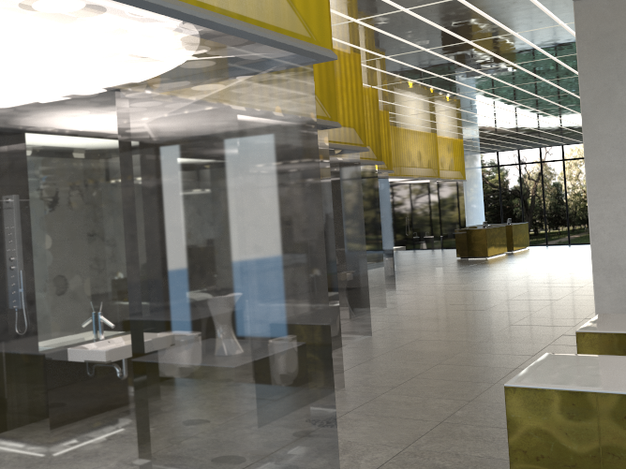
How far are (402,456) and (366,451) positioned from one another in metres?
0.39

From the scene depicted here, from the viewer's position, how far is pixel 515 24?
15813mm

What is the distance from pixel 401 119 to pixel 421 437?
21.7m

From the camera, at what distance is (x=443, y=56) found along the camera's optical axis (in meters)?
18.6

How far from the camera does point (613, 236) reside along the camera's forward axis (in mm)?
12090

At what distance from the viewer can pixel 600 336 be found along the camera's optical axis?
925 cm

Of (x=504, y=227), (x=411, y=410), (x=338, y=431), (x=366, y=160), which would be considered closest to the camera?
(x=338, y=431)

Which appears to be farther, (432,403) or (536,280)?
(536,280)

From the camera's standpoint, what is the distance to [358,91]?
1698 centimetres

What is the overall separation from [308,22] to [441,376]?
766 centimetres

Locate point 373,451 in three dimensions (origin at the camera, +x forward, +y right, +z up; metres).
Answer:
(8.89, 0.60, -2.32)

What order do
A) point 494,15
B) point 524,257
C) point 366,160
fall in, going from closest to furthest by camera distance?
point 494,15, point 366,160, point 524,257

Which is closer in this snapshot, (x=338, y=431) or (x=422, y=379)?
(x=338, y=431)

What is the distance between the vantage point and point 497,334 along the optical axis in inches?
664

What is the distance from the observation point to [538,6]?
1458 centimetres

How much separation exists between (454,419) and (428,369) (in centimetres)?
326

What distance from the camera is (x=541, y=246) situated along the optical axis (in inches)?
1993

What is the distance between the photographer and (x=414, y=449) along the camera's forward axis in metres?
8.96

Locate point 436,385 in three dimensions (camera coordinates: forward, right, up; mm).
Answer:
(12229, 1709, -2184)

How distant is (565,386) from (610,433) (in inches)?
17.0

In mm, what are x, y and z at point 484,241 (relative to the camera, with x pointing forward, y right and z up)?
(41674, 8171, -291)

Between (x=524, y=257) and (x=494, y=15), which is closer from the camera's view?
(x=494, y=15)

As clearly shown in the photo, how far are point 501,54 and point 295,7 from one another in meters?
13.4
